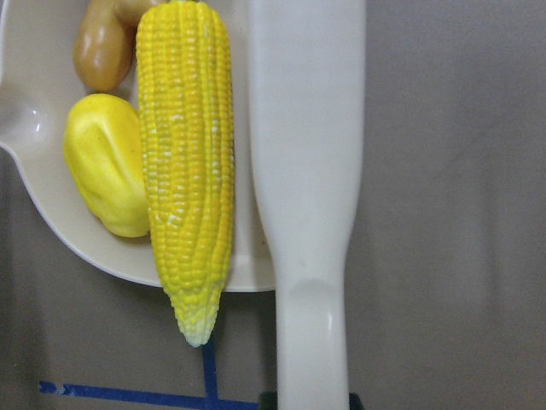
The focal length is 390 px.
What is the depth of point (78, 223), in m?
0.25
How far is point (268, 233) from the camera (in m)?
0.14
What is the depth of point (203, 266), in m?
0.22
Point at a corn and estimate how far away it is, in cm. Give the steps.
Pixel: (182, 43)
Endpoints: (144, 175), (233, 171)
Size in the image = sqrt((233 - 144)**2 + (175 - 171)**2) = 89 px
True size ~ 5.1 cm
Distance = focal length * true size / size in the image = 390 * 5.1 / 89 = 22.3 cm
